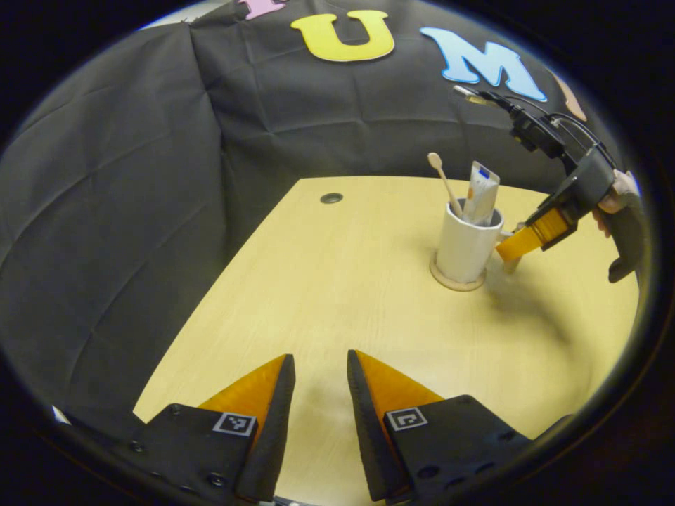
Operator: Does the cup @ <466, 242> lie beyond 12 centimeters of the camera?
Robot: yes
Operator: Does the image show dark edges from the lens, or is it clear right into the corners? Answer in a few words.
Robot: Dark edges and corners
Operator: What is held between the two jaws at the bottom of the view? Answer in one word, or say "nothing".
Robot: Nothing
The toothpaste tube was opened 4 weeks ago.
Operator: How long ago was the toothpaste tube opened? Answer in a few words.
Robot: 4 weeks ago
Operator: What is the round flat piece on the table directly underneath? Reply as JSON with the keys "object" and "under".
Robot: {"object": "coaster", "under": "cup"}
